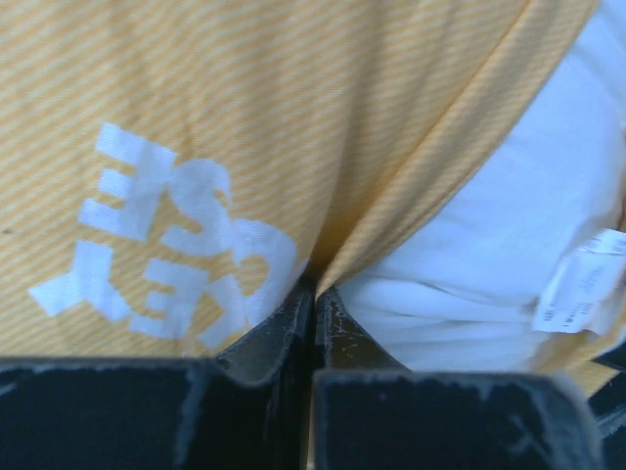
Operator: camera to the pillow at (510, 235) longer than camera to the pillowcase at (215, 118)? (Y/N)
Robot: Y
